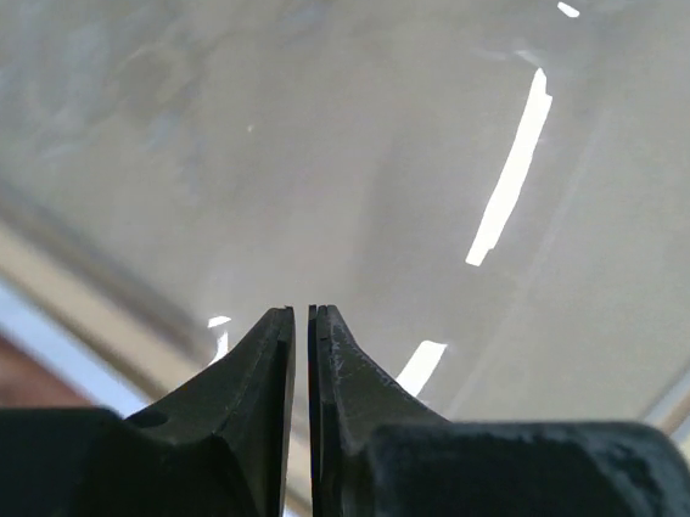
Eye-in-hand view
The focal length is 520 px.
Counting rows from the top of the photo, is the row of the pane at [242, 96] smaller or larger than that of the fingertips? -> Smaller.
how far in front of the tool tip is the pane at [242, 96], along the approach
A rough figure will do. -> 0.10 meters.
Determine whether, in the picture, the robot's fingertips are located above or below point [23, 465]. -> Above.
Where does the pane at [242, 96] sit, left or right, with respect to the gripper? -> Left.
